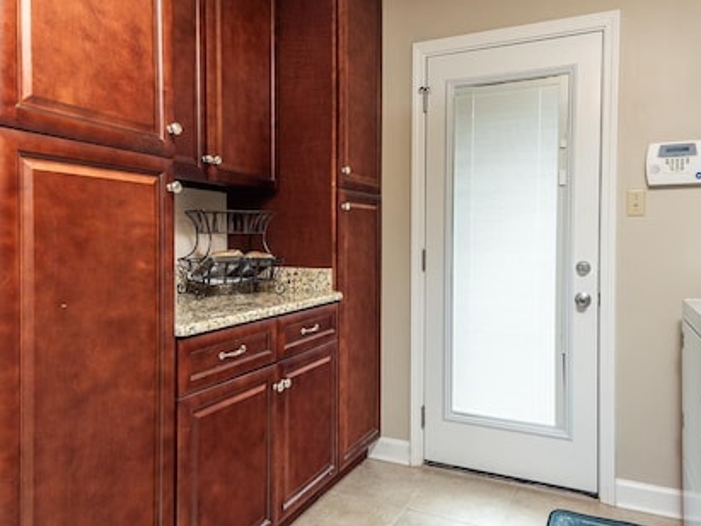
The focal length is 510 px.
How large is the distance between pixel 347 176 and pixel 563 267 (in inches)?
42.8

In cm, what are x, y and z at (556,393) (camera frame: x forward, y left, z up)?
(230, -97, -61)

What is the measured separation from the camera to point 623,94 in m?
2.18

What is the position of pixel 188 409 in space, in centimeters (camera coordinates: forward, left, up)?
(154, 47, -43)

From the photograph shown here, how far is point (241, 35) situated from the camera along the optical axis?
2.25 meters

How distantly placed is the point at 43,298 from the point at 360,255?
1.57 meters

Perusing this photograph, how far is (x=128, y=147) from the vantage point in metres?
1.38

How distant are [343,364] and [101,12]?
5.36 feet

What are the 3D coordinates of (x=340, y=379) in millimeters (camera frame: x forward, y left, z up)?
(2379, 40, -549)

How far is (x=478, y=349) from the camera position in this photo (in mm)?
2511

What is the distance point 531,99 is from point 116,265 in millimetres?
1919

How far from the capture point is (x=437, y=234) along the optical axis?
8.49ft

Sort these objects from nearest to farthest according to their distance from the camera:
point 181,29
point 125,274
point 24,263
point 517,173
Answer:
point 24,263 → point 125,274 → point 181,29 → point 517,173

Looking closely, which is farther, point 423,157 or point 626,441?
point 423,157

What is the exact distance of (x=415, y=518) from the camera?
2113 mm

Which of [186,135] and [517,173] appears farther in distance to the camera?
[517,173]

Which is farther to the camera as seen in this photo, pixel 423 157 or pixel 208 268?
pixel 423 157

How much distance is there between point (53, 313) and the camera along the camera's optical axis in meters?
1.19

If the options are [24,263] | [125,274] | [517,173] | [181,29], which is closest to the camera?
[24,263]

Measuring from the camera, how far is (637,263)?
2.15m

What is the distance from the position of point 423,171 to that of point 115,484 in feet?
6.28

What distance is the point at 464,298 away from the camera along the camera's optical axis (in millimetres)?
2547

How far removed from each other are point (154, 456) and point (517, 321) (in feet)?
5.55
